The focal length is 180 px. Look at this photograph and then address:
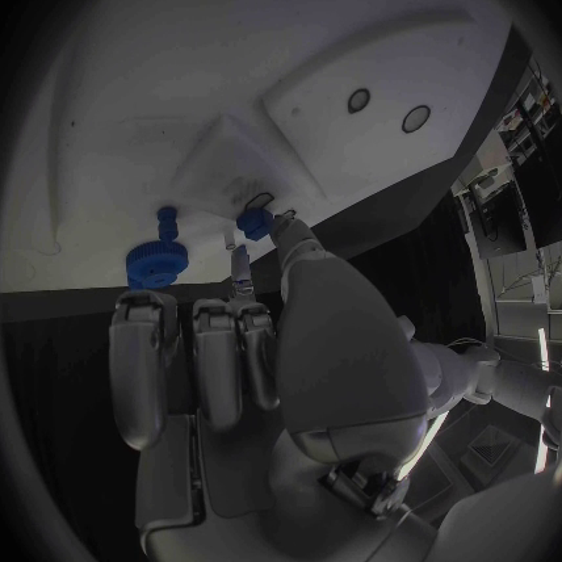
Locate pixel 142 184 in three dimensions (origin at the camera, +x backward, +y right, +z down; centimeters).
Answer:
(-7.6, -7.9, -4.4)

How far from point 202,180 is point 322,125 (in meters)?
0.069

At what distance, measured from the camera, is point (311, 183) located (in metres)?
0.133

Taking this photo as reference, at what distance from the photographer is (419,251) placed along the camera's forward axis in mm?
1044

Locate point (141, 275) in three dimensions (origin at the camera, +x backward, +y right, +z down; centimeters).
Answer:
(-13.4, -13.0, -0.5)

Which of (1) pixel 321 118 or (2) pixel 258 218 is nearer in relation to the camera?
(1) pixel 321 118

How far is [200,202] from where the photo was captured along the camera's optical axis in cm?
10.2

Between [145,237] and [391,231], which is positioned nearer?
[145,237]

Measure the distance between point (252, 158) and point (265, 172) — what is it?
1.5 centimetres

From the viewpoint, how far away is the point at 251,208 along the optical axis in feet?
0.421

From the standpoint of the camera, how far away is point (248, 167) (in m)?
0.092

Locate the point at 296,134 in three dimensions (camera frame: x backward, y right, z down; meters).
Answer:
(-0.079, 0.007, -0.061)

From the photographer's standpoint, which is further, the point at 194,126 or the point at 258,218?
the point at 258,218

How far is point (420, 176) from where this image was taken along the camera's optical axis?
164 millimetres

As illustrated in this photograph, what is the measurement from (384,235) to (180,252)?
0.486 meters

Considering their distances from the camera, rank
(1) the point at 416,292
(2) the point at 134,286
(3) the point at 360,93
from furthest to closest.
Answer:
1. (1) the point at 416,292
2. (2) the point at 134,286
3. (3) the point at 360,93

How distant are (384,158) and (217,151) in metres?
0.123

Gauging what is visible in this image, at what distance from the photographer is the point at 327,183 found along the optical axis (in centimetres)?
12.8

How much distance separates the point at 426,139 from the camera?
0.310ft

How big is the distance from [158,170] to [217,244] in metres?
0.109

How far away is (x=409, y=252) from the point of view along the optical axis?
1.082m

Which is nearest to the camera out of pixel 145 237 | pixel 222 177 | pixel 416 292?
pixel 222 177

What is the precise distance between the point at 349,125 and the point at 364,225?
239 millimetres
